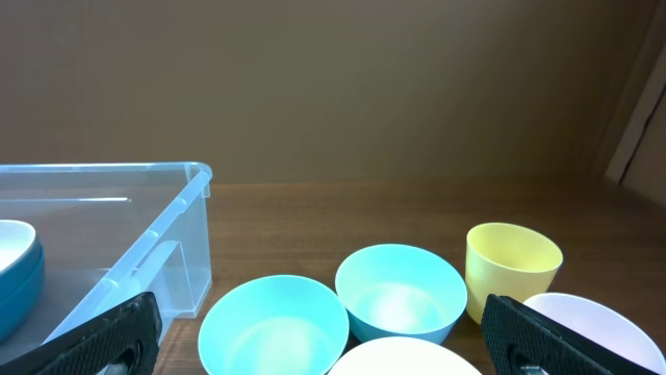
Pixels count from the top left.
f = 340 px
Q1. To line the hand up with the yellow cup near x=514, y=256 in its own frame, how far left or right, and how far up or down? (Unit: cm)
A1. right by 18.5 centimetres / down by 13.4 centimetres

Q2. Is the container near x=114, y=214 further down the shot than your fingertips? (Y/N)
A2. N

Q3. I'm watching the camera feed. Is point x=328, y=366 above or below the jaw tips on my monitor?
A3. below

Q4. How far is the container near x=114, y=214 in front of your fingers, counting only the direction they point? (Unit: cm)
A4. 23.8 centimetres

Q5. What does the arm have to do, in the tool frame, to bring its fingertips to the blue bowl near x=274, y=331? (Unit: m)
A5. left by 0.054 metres / down by 0.185 metres / forward by 0.160 metres

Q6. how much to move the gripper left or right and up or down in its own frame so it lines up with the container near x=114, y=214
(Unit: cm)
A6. left by 23.0 centimetres / down by 10.4 centimetres

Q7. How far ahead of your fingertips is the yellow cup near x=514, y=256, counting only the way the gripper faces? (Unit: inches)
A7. 8.2 inches

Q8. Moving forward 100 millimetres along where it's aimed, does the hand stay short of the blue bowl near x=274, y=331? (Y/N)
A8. Y

